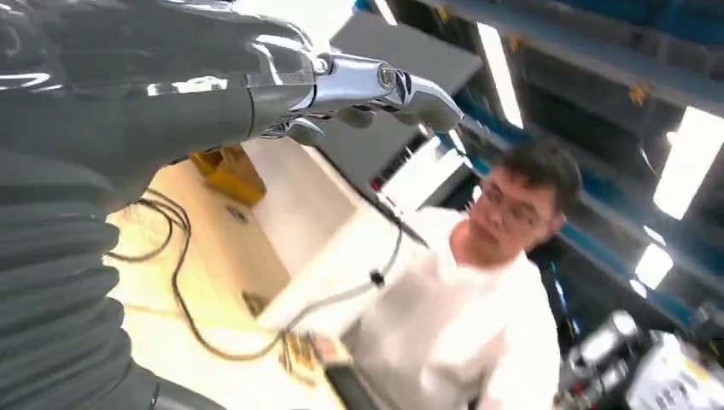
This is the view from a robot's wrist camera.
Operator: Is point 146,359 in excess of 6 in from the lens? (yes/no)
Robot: Yes
